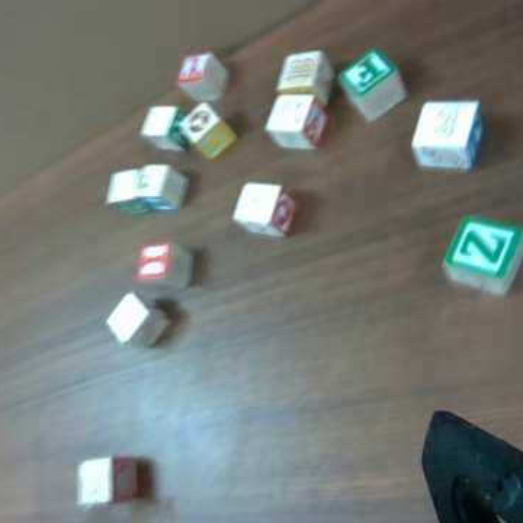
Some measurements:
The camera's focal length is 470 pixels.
is the plain engraved cube near (449,131) too wide for a gripper opening of 2.6 inches?
(a) Yes (b) No
b
For the pale cube near (265,211) to end up at the plain engraved cube near (449,131), does it shift right or left?
(a) left (b) right
b
Which direction, right or left, gets the green-marked cube near (484,256) over to the pale cube near (265,211)?
(a) right (b) left
b
Starting at the plain engraved cube near (449,131) in the picture, would you move down or up to reach the pale cube near (265,211)?
(a) up (b) down
b
With the plain engraved cube near (449,131) as the fixed target, is the green-marked cube near (484,256) moved down or up in the image?
(a) up (b) down
a
